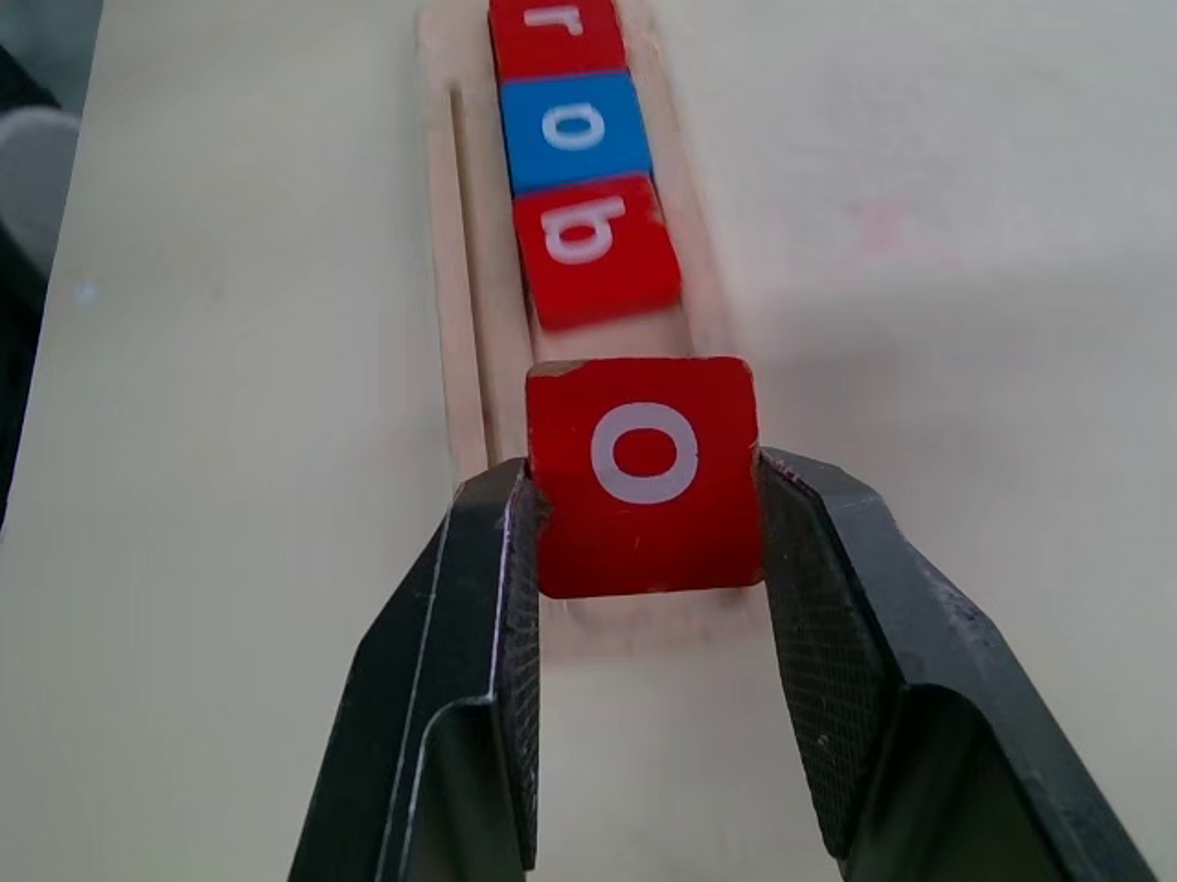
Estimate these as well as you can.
Could you tell me whether the blue block would fit into a gap 70 mm wide? True or false? True
The blue block is how far from the camera? A rough figure will do. 167 mm
